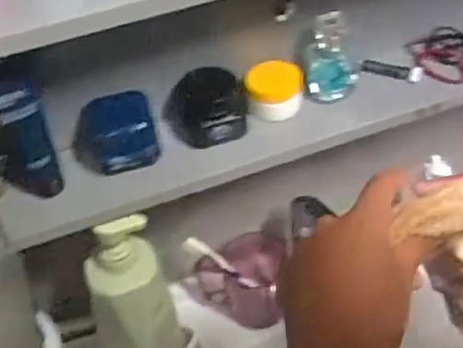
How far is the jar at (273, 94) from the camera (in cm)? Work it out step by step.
Edges: (273, 59), (273, 121)
Physical span ≈ 6.3 cm
Span in the image = 121 - 59 = 62 px
Focal length ≈ 650 px
Distance from the camera = focal length * physical span / span in the image = 650 * 6.3 / 62 = 66.0 cm
